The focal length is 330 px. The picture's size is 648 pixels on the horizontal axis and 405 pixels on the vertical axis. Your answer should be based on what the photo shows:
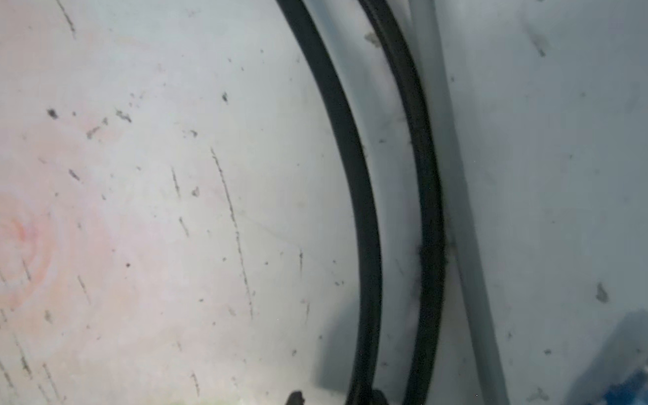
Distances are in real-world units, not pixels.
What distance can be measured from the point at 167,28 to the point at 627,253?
0.147 m

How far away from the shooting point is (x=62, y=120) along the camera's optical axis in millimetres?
116

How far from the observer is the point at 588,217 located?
0.089 meters

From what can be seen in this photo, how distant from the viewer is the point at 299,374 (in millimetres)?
105

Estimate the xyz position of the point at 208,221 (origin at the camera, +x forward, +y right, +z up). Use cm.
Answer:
(10.8, -3.7, -0.6)

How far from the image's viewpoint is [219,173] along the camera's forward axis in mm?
107

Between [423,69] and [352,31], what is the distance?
0.024 meters

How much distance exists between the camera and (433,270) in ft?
0.301

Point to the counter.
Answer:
(104, 165)

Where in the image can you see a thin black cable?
[370,265]

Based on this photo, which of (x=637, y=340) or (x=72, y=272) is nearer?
(x=637, y=340)

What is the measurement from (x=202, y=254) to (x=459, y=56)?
0.095m

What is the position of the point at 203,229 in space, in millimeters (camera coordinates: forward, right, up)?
(108, -39, -9)

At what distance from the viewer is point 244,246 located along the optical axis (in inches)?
4.19

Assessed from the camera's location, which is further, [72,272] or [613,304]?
[72,272]

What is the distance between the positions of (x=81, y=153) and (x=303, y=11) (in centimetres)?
8.6

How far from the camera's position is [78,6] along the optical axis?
11.3 cm

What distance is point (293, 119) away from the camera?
102 millimetres
